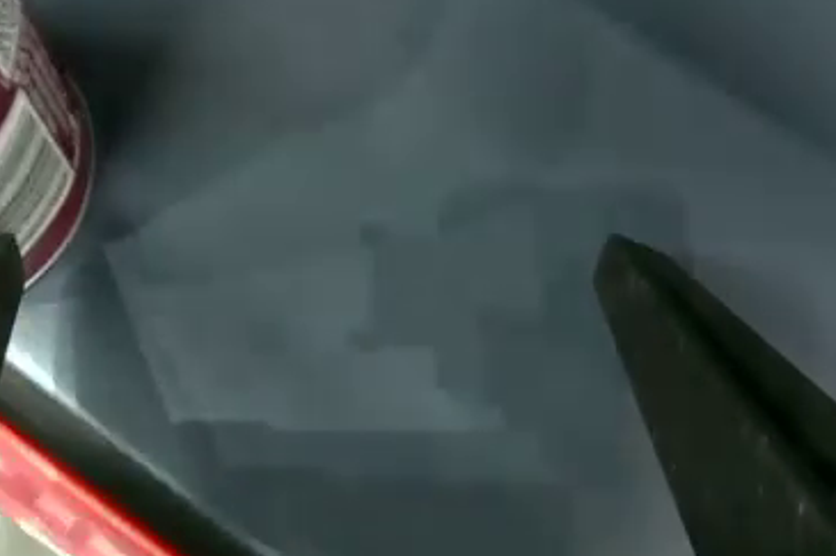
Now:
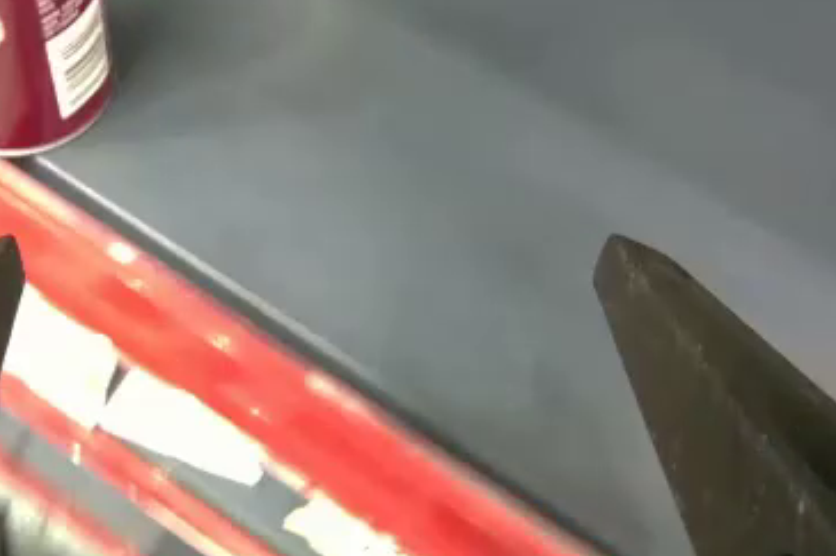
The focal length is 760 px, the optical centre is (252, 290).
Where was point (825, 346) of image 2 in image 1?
out of view
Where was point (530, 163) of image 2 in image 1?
[661, 223]
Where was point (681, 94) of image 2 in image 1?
out of view
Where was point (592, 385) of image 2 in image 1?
out of view
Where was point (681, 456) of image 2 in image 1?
on the gripper
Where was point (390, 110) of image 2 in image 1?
[433, 136]
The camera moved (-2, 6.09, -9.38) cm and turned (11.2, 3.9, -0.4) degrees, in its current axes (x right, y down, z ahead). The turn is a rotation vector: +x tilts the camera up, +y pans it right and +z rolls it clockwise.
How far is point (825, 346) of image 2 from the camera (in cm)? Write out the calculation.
Match in image 1: out of view, so can't triangulate
Depth ~ 24.0 cm
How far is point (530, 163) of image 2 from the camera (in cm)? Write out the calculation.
Match in image 1: (661, 223)
Lens distortion: small
With the camera's turn undone = (661, 223) rotated by (-11.2, -3.9, 0.4) degrees = (597, 374)
Disparity in y = 374 - 163 = 211 px
Pixels from centre = 374 - 290 = 84 px
Depth = (focal length * move down - pixels from centre * move ahead) / disparity = (760 * 6.09 - 84 * (-9.38)) / 211 = (4628.4 - (-787.92)) / 211 = 5416.32 / 211 = 25.7 cm
